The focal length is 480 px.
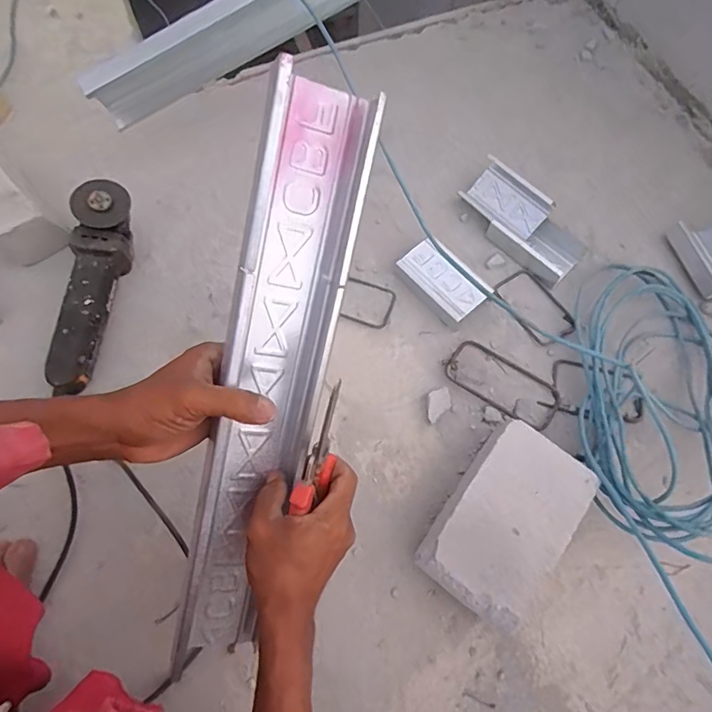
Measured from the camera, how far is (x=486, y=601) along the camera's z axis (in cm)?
48.6

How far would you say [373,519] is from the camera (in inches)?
22.91

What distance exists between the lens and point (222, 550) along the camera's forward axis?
0.422 metres

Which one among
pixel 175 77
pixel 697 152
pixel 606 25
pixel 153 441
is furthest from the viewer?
pixel 606 25

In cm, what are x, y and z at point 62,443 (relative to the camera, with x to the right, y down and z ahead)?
(-19.7, 5.9, 32.4)

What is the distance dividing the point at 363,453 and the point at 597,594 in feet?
1.041

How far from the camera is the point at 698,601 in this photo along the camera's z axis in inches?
21.88

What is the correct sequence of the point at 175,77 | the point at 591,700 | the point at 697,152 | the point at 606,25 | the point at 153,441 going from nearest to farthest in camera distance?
the point at 153,441, the point at 591,700, the point at 175,77, the point at 697,152, the point at 606,25

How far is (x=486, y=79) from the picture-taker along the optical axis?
0.871 meters

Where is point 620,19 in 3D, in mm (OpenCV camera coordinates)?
(504, -641, 920)

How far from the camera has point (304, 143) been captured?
0.346 meters

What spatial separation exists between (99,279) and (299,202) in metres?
0.412

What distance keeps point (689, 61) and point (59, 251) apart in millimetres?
1094

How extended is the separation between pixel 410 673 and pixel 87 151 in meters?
0.873

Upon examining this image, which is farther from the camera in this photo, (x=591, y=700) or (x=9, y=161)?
(x=9, y=161)

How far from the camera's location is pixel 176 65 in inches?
26.13

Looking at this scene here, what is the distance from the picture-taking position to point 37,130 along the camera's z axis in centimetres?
79.4

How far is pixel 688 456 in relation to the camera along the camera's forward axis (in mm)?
611

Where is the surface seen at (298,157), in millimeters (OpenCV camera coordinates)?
(-42, -144, 349)

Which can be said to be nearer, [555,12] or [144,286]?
[144,286]

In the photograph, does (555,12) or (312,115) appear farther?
(555,12)

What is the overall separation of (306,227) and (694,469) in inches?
22.46
